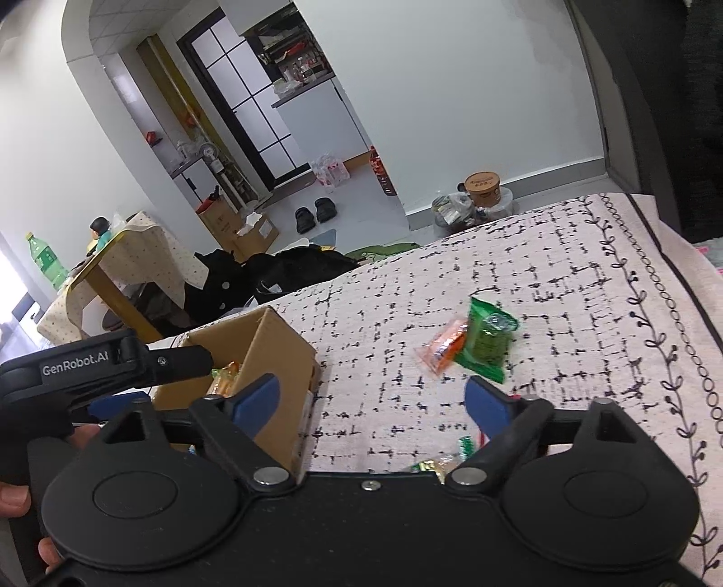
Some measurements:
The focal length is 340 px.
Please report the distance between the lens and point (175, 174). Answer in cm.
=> I'd estimate 229.3 centimetres.
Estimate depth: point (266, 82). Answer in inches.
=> About 96.5 inches.
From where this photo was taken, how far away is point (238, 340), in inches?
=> About 14.0 inches from the camera.
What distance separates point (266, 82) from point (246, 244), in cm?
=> About 167.9 centimetres apart.
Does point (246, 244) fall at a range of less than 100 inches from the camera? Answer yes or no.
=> yes
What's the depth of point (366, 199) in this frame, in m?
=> Looks like 1.878 metres.
